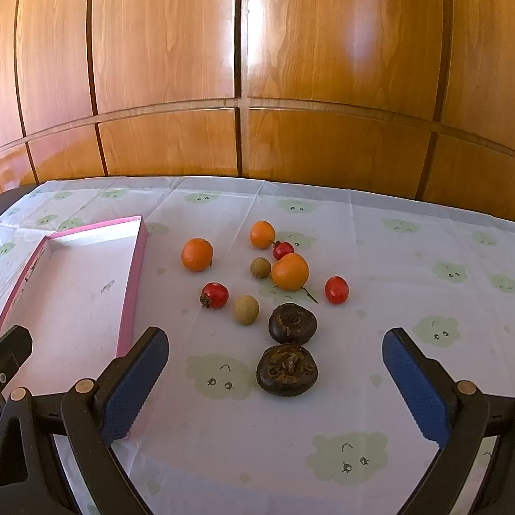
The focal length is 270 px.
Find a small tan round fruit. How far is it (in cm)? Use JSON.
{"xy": [244, 305], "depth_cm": 25.3}
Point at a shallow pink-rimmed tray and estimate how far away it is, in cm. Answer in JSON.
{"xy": [76, 307], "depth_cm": 24.8}
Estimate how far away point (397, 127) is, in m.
0.437
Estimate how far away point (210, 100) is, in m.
0.464
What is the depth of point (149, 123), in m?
0.498
